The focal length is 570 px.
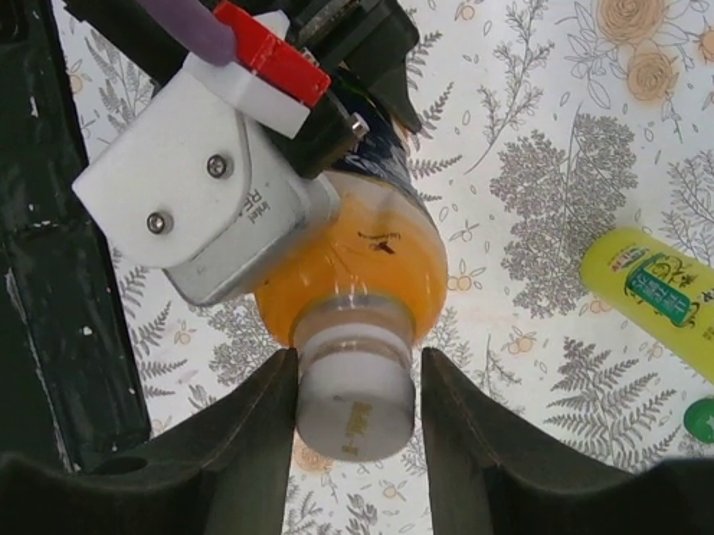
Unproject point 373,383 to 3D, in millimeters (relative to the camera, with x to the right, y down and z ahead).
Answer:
(4, 27, 130)

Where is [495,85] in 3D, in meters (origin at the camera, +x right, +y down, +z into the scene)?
(0.083, -0.108, 0.339)

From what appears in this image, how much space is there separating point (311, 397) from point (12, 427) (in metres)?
0.382

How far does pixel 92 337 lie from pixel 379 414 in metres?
0.326

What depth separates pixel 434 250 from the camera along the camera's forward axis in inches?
6.62

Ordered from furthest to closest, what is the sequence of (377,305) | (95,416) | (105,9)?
(95,416), (105,9), (377,305)

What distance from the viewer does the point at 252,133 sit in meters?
0.124

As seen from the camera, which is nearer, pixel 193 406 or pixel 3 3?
pixel 3 3

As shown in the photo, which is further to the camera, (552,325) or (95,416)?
(95,416)

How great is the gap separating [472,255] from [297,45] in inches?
9.02

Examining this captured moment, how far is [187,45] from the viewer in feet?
0.307

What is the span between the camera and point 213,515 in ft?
0.210

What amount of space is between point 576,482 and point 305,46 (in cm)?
15.3

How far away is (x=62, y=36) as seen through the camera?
1.119 ft

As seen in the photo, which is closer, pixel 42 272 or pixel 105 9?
pixel 105 9

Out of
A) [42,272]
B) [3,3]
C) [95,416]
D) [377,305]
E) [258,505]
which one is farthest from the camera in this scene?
[95,416]

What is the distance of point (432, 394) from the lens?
0.119 meters

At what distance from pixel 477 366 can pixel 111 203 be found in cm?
30.2

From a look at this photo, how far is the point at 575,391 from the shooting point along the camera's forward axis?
15.30 inches

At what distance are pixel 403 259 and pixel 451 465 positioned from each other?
0.075 m

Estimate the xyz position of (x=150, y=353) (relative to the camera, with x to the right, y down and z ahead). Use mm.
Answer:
(-144, 60, 393)

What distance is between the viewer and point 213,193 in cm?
12.5

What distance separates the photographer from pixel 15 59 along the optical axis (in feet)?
1.145
